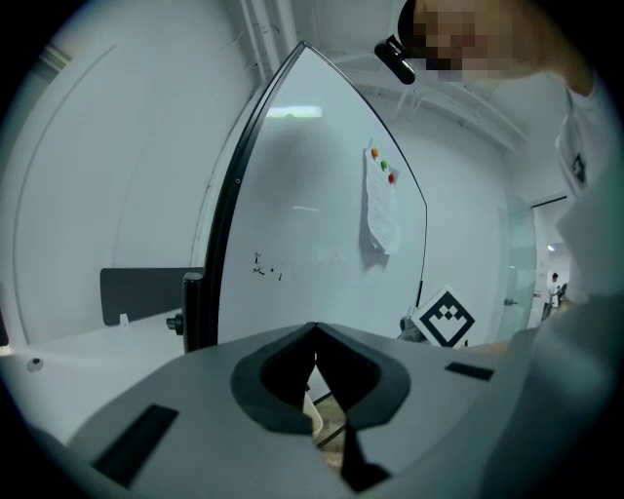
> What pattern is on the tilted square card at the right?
It has a black square with a small pattern of white blocks inside it, surrounded by a white border.
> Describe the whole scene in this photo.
A wide, round fisheye view shows a pale indoor room with a large dark-framed whiteboard in the middle and gripper jaws at the bottom. A person with a blurred-out face leans in at the upper right. Behind them, a doorway on the right opens onto another space where someone else can be seen.
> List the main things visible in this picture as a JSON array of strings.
["whiteboard", "sheet of paper", "colored magnets", "black-and-white square marker tag", "gripper jaws", "person with blurred face", "door", "white wall", "dark grey panel"]
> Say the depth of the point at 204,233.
34.1 in
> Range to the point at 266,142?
6.7 in
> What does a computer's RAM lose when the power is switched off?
The data stored in it
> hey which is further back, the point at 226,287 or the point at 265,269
The point at 265,269
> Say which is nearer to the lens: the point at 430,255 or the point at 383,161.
The point at 383,161
